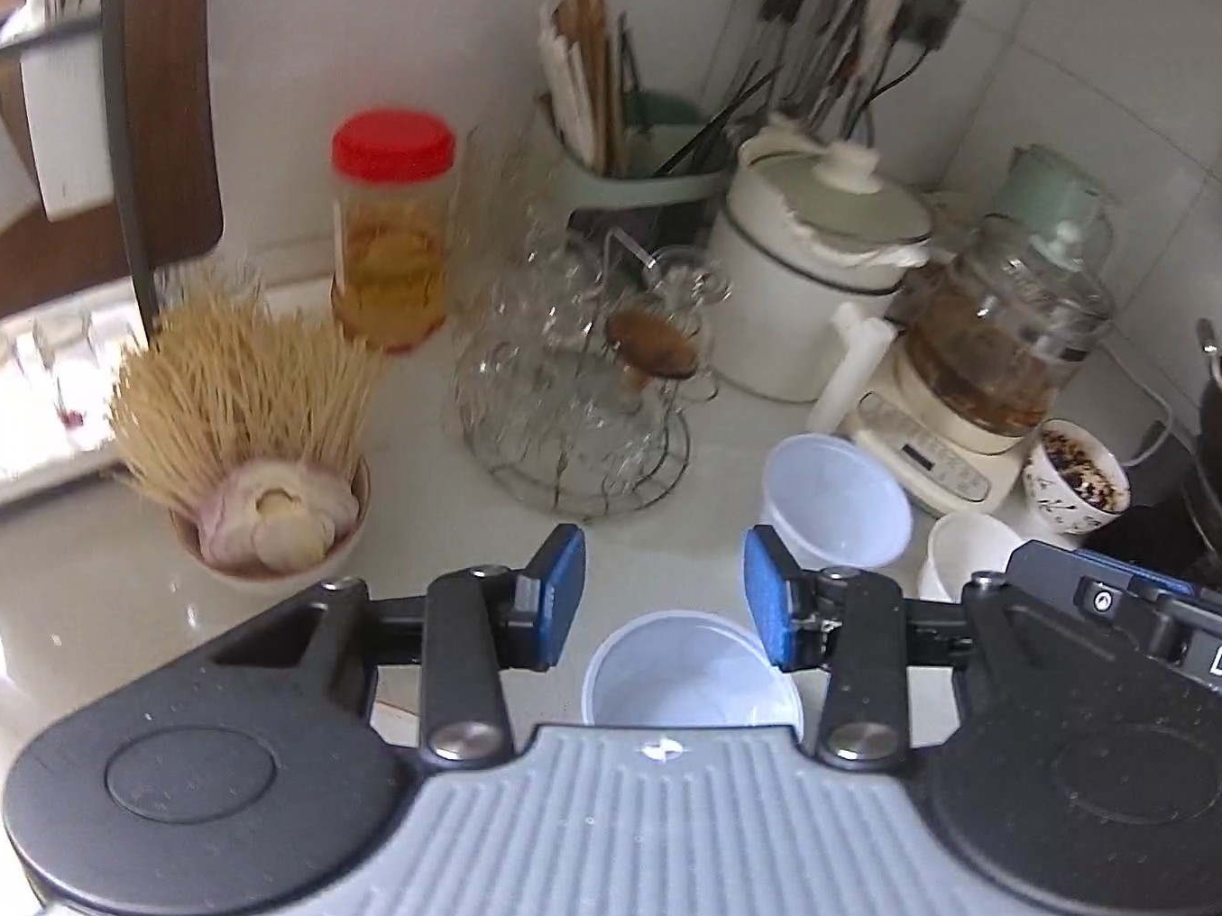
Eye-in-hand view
- Which way across the photo must the white electric pot at (810, 234) be dragged so that it reaches the white ceramic bowl at (1055, 499)? Answer right or left.
- Right
- which way does the white ceramic bowl at (1055, 499) move in the image to get to the white electric pot at (810, 234), up or down?
- Up
- Is the white electric pot at (810, 234) more than 8 centimetres wide?
- Yes
